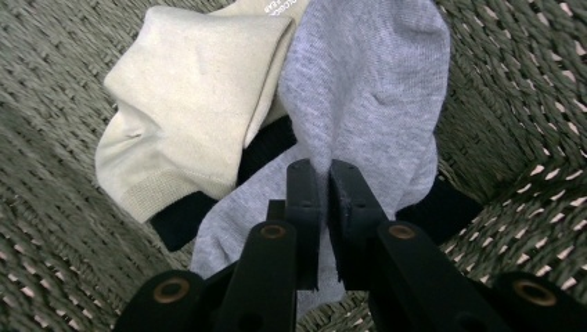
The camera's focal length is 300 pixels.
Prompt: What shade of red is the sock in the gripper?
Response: The sock in the gripper is not red; it is grey.

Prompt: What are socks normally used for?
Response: They are worn on the feet to keep them warm and comfortable.

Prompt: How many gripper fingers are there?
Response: There are two gripper fingers.

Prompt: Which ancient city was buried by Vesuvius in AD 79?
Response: Pompeii

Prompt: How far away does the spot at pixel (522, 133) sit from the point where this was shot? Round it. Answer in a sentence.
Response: The estimated depth of the spot at pixel (522, 133) from the camera is 17 centimeters.

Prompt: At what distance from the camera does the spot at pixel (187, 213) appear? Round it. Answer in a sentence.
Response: The image puts the spot at pixel (187, 213) at a depth of 16 centimeters.

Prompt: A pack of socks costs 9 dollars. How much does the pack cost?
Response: The pack costs 9 dollars.

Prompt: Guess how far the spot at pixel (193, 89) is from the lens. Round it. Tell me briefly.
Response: The depth of the spot at pixel (193, 89) is 14 centimeters.

